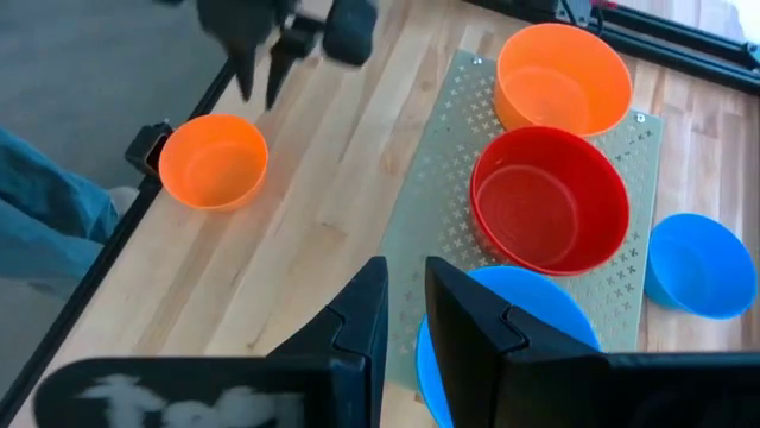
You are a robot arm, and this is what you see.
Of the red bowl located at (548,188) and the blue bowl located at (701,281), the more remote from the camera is the blue bowl.
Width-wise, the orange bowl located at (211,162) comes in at 114 millimetres.
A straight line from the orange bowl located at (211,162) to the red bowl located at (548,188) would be 381 millimetres long.
